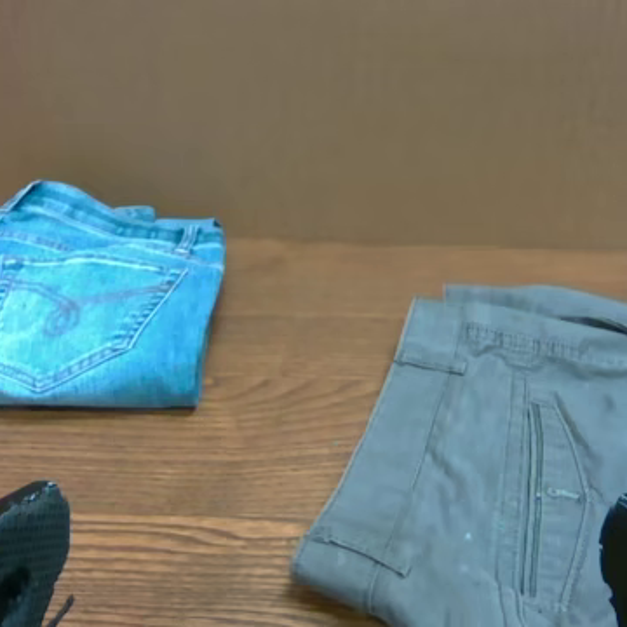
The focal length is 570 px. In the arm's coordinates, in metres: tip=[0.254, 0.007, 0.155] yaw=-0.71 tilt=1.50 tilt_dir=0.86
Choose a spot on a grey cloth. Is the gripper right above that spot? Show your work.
Grey cloth: pixel (572, 399)
Where the gripper would land: below the picture
Gap right in the picture ~ 0.167 m
Gap up in the picture ~ 0.246 m
Picture right, in the arm's axes = (cos(yaw), sin(yaw)) = (cos(-0.71), sin(-0.71)) = (0.758, -0.652)
Picture up, in the arm's axes = (-sin(yaw), cos(yaw)) = (0.652, 0.758)
Move = gap right * picture right + gap up * picture up = 0.167 * (0.758, -0.652) + 0.246 * (0.652, 0.758) = (0.287, 0.078) m
Target = tip + move = (0.254, 0.007) + (0.287, 0.078) = (0.541, 0.085) m
Length of the move = sqrt(0.287**2 + 0.078**2) = 0.297 m
Lined up (within 0.02 m)? 0.297 >= 0.02, so no
